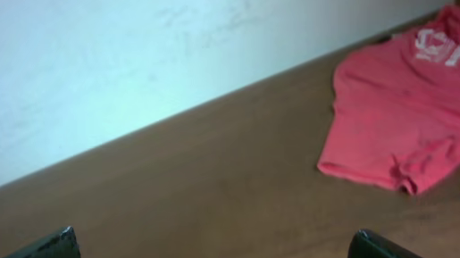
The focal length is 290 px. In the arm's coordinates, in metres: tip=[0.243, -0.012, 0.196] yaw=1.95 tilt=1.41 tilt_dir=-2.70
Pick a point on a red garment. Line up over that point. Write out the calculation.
Red garment: at (417, 105)
Where the gripper would land: below the image
Error right in the image ~ 0.225 m
Error up in the image ~ 0.294 m
Image right, in the arm's axes = (cos(yaw), sin(yaw)) = (cos(1.95), sin(1.95)) = (-0.370, 0.929)
Image up, in the arm's axes = (-sin(yaw), cos(yaw)) = (-0.929, -0.370)
Move = error right * image right + error up * image up = 0.225 * (-0.370, 0.929) + 0.294 * (-0.929, -0.370) = (-0.356, 0.100) m
New position = tip + move = (0.243, -0.012) + (-0.356, 0.100) = (-0.113, 0.088) m
Length of the move = sqrt((-0.356)**2 + 0.100**2) = 0.370 m
Lined up before moving (within 0.02 m)? 0.370 >= 0.02, so no
